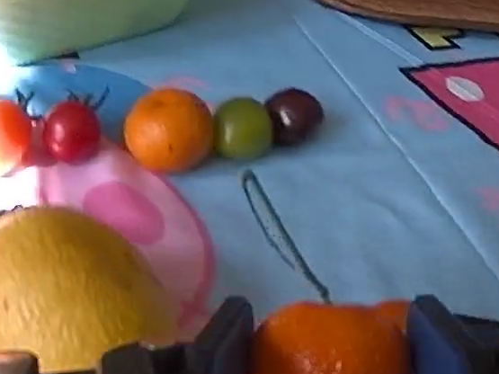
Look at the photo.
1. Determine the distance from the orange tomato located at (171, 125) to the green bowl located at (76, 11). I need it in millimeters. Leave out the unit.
93
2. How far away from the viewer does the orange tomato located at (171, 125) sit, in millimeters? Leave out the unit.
273
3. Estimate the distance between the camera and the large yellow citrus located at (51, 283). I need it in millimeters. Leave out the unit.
158
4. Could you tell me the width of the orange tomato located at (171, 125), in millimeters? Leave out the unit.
38
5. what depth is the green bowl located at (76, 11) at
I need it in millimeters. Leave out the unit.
310
